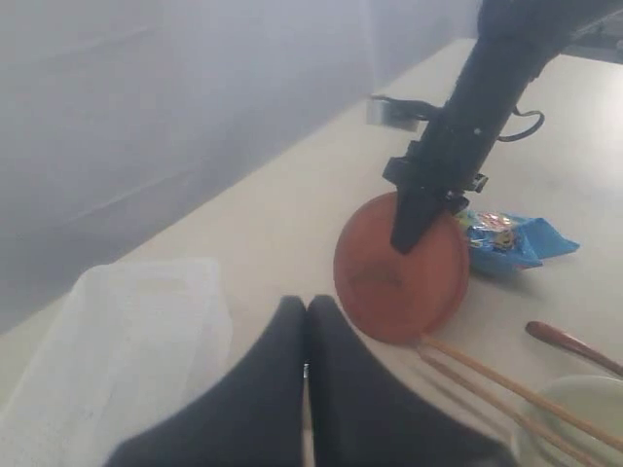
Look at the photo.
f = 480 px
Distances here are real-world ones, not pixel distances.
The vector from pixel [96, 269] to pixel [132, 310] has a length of 62 mm.
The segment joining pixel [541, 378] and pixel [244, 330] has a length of 292 mm.
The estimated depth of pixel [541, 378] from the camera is 424 mm.
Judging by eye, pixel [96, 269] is 533 mm from the camera.
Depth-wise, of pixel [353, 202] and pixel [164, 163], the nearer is pixel [353, 202].
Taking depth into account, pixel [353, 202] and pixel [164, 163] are 421 mm apart.
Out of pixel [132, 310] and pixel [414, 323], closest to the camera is pixel [414, 323].
